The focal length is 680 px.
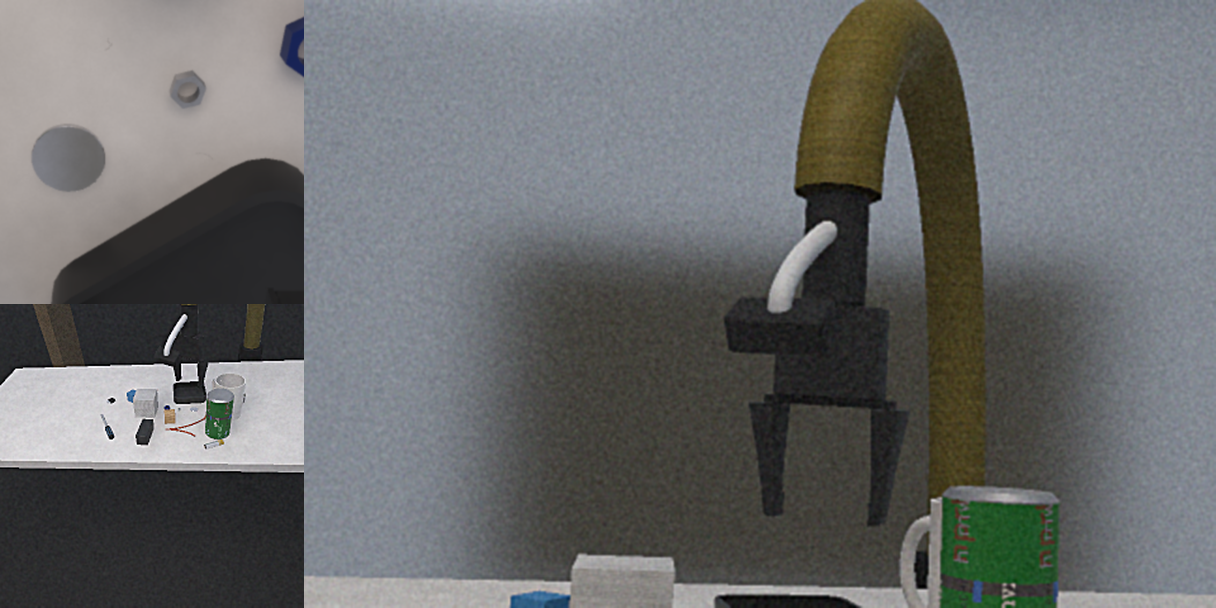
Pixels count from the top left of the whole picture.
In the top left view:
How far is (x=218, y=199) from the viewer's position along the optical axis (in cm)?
21.7

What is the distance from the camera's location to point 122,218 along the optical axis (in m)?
0.235

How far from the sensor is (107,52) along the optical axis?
207mm

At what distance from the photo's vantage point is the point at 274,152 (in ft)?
0.744

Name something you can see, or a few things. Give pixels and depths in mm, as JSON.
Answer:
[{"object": "nut", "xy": [187, 99], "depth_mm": 213}, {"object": "coin", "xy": [68, 157], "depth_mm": 220}]

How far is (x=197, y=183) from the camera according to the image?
230 mm

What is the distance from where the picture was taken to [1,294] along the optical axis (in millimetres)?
246

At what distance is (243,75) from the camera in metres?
0.214
